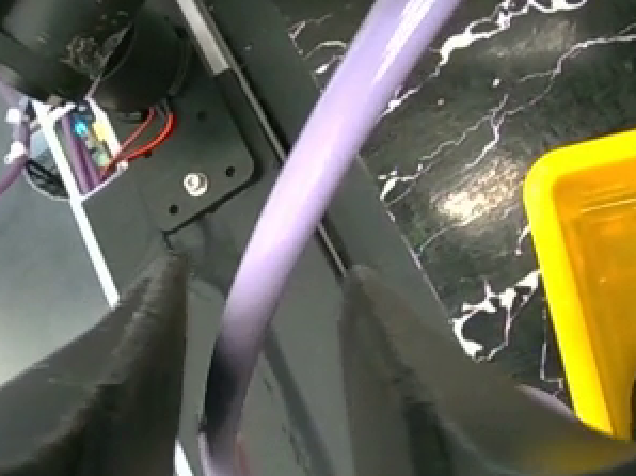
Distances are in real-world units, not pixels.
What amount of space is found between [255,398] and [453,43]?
0.21m

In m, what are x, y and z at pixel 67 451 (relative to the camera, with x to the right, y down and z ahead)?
(-0.021, 0.018, 0.071)

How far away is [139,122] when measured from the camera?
1.601ft

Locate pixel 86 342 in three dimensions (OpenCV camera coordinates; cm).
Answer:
(-2.9, 1.3, 10.6)

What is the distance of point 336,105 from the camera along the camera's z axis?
100mm

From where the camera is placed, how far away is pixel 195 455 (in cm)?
45.1

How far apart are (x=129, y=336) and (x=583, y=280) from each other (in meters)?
0.31

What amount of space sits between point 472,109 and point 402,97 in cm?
3.9

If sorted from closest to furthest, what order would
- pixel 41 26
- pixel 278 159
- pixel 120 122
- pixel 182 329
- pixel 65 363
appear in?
pixel 65 363, pixel 182 329, pixel 41 26, pixel 278 159, pixel 120 122

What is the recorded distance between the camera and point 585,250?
1.310ft

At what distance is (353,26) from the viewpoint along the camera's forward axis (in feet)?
1.52

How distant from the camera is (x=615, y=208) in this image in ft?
1.30

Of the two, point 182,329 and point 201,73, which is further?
point 201,73

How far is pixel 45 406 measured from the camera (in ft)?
0.28

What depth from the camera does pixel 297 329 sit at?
44.5cm

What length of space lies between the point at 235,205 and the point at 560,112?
17.9cm

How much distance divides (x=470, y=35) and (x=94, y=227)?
24.3 centimetres

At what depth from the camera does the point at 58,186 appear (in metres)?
0.51

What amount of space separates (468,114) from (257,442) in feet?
0.66

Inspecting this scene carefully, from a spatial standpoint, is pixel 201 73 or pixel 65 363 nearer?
pixel 65 363

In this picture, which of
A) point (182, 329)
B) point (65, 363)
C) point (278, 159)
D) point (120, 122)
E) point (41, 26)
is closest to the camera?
point (65, 363)

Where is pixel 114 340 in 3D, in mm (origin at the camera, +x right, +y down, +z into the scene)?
(-26, 13, 106)

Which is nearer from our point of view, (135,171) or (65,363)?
(65,363)
